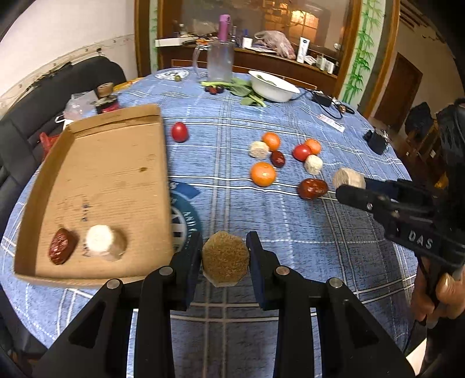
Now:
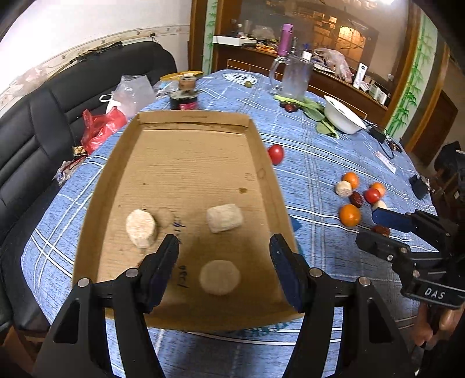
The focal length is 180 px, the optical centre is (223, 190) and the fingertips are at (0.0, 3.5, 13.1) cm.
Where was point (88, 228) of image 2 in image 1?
[27, 222]
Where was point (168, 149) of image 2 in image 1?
[90, 149]
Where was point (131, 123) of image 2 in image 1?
[63, 134]
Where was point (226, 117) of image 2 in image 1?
[135, 110]
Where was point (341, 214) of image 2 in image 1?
[253, 175]
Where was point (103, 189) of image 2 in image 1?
[37, 189]
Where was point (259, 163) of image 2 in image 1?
[158, 143]
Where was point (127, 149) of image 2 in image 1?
[60, 156]
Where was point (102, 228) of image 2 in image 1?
[39, 220]
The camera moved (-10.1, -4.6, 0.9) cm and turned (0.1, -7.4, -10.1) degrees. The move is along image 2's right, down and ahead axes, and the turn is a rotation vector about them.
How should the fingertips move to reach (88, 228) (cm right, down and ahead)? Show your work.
In image 1: (27, 222)
Lens distortion: too large to triangulate
Depth by eye ≈ 14.2 cm
Right of the camera ≈ -13.9 cm
Down from the camera ≈ 3.9 cm
Offset = (right, down, depth) - fingertips = (-13.9, 3.9, 14.2) - (0.0, 3.5, 13.1) = (-13.9, 0.4, 1.1) cm
Is that point where the fingertips would close? no
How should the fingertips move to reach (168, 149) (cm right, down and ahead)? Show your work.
In image 1: (90, 149)
Lens distortion: too large to triangulate
Depth by eye ≈ 26.9 cm
Right of the camera ≈ -8.7 cm
Down from the camera ≈ -6.5 cm
Offset = (right, down, depth) - fingertips = (-8.7, -6.5, 26.9) - (0.0, 3.5, 13.1) = (-8.7, -10.0, 13.8) cm
Is that point where the fingertips would close? no
